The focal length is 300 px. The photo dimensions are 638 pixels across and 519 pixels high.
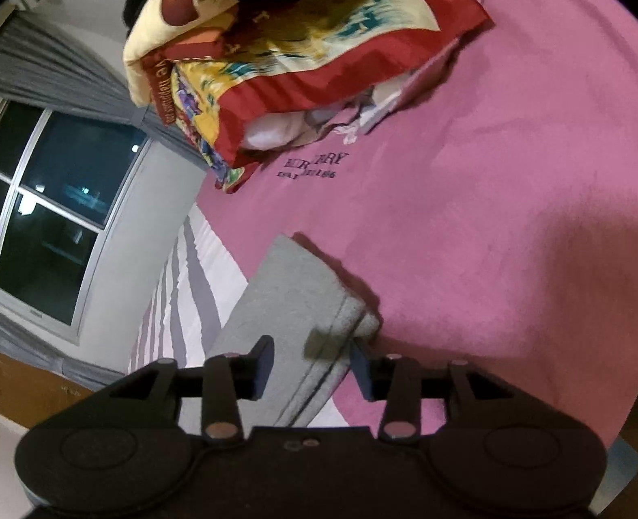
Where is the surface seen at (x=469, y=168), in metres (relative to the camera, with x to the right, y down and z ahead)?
(0.085, -0.052, 0.147)

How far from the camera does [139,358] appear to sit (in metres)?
0.892

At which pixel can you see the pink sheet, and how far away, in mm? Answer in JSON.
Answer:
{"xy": [462, 241], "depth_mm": 136}

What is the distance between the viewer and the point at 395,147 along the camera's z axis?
21.4cm

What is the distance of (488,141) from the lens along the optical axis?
13.9 centimetres

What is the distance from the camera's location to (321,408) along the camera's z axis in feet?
0.512

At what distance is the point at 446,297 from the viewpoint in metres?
0.131

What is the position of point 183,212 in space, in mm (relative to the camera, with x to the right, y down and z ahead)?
(-908, -328, 1849)

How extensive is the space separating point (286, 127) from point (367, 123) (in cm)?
12.6

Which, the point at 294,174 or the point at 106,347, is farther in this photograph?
the point at 106,347

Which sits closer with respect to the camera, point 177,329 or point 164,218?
point 177,329

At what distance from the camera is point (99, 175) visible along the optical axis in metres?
1.560

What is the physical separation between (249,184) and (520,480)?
519 millimetres

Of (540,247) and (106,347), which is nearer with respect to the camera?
(540,247)

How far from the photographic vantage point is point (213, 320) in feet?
1.183

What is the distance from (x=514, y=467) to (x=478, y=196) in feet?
0.429

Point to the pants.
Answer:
[295,297]

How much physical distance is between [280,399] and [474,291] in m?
0.122

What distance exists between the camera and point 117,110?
1400mm
